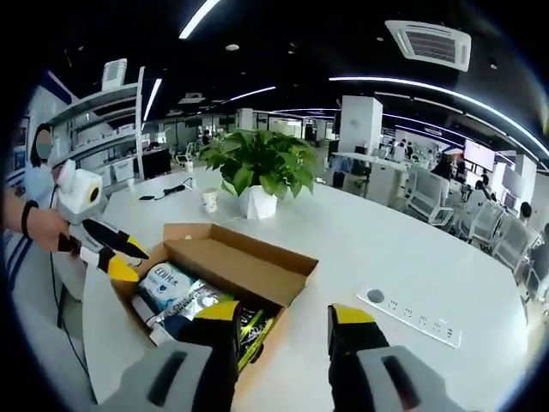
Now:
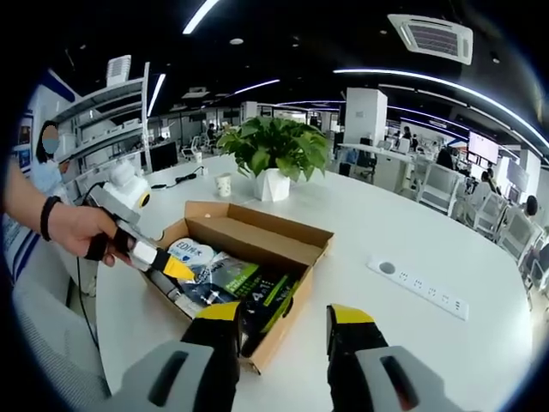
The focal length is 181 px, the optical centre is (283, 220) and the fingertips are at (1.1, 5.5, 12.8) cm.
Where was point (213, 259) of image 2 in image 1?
[189, 290]
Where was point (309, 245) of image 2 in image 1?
[291, 273]
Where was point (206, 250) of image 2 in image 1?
[182, 280]
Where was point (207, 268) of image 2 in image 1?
[183, 299]
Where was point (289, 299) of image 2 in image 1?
[260, 343]
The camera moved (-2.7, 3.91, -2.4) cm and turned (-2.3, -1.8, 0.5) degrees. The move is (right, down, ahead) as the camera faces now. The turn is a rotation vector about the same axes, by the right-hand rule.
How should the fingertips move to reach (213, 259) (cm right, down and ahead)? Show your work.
In image 1: (189, 290)
Lens distortion: too large to triangulate
Depth by eye ≈ 29.1 cm
Right of the camera ≈ -12.2 cm
Down from the camera ≈ 6.8 cm
From the fingertips = (right, down, depth) - fingertips = (-12.2, 6.8, 29.1) - (1.1, 5.5, 12.8) = (-13.3, 1.3, 16.3) cm
If I closed now, would that point be between the fingertips? no
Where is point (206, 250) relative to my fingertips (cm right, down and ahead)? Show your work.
In image 1: (182, 280)
Lens distortion: too large to triangulate
Depth by eye ≈ 30.4 cm
Right of the camera ≈ -14.1 cm
Down from the camera ≈ 5.4 cm
From the fingertips = (right, down, depth) - fingertips = (-14.1, 5.4, 30.4) - (1.1, 5.5, 12.8) = (-15.2, -0.1, 17.6) cm
If I closed now, would that point be between the fingertips? no
